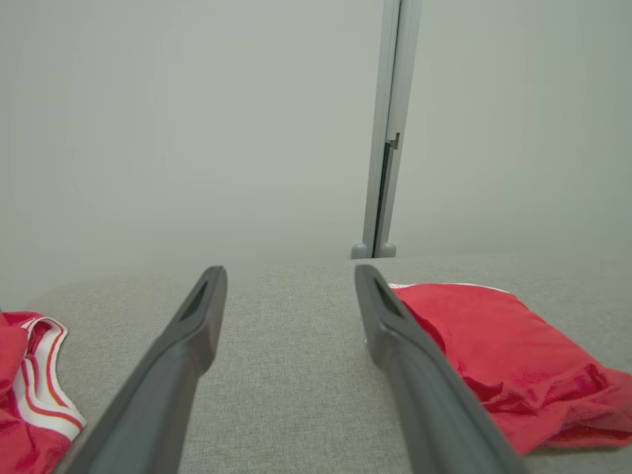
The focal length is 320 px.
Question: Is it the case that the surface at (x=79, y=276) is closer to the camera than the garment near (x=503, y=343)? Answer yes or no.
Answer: No.

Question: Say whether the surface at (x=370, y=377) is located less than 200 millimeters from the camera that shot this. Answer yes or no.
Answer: No.

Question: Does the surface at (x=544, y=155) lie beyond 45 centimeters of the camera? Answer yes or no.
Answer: Yes.

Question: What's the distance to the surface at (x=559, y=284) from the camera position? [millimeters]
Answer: 415 millimeters.

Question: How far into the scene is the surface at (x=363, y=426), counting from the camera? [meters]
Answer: 0.228 meters.

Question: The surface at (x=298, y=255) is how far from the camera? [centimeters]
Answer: 81.9 centimeters.

